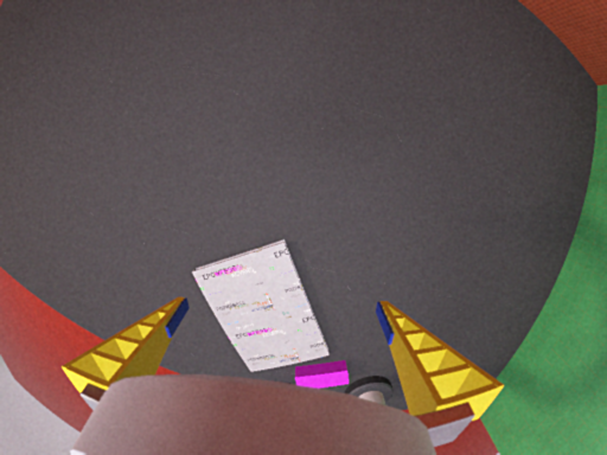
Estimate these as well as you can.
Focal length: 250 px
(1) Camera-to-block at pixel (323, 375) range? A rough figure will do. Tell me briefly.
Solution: Roughly 35 cm.
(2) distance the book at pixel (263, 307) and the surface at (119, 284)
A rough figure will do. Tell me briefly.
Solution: Straight line: 25 cm.
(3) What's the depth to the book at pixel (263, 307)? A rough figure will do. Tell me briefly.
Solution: About 33 cm.
